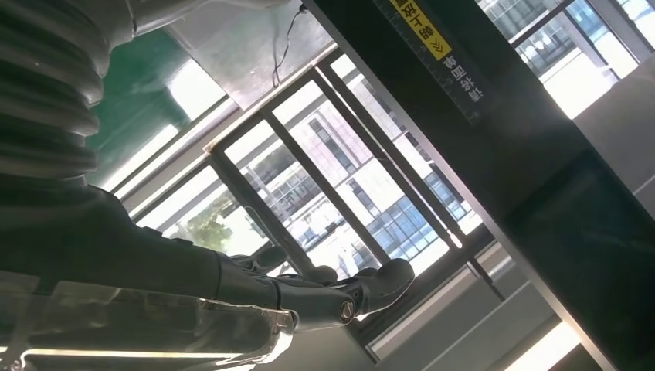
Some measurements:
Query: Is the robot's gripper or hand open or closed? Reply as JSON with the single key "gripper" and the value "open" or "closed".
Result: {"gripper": "open"}
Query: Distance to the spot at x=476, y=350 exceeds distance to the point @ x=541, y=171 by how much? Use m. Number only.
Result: 2.23
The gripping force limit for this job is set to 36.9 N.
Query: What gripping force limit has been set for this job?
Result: 36.9 N
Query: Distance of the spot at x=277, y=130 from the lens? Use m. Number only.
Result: 3.18
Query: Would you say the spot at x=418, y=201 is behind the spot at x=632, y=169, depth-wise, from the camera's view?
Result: Yes
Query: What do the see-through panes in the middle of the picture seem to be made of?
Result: They seem to be made of clear glass.
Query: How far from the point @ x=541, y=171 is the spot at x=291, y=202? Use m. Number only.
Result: 2.86
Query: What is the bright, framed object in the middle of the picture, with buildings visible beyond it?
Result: It is a window with dark frames.
